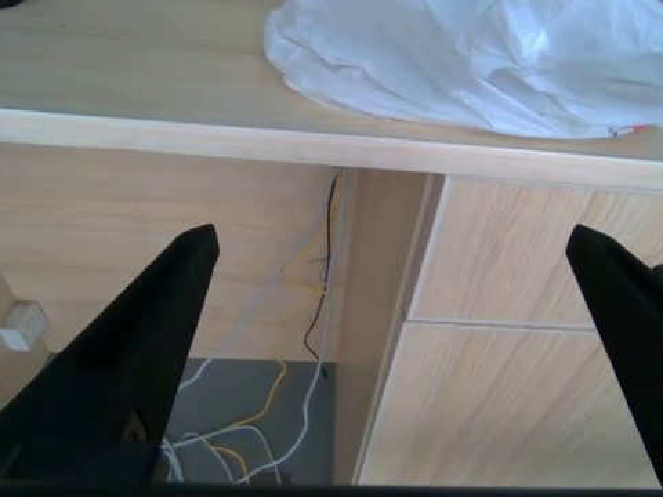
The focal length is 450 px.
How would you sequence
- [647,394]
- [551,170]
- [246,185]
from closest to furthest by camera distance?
[647,394] → [551,170] → [246,185]

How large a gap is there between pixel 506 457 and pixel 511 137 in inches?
15.81

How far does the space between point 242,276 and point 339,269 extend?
216 millimetres

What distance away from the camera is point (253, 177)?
0.842 m

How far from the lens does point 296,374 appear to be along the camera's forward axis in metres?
1.157

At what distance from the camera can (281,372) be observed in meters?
1.166

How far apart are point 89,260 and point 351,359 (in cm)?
61.9

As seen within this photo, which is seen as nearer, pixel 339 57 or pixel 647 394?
pixel 647 394

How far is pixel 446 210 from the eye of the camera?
0.895ft

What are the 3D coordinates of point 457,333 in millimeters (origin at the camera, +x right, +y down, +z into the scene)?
(100, 66, 346)

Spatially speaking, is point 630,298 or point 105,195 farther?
point 105,195

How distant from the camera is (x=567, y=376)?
37.6 centimetres

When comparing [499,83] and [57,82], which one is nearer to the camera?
[499,83]

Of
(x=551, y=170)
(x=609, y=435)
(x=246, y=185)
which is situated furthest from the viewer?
(x=246, y=185)

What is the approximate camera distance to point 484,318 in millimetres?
329

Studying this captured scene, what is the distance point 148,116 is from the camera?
0.786ft

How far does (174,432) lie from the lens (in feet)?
3.550

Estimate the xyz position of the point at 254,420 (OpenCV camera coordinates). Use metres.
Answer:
(-0.180, 0.413, 1.091)

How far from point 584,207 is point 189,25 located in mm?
307

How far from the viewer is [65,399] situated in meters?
0.071

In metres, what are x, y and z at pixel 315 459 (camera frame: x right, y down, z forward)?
(-0.034, 0.487, 1.040)

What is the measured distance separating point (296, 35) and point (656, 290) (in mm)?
253

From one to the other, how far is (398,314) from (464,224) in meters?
0.109
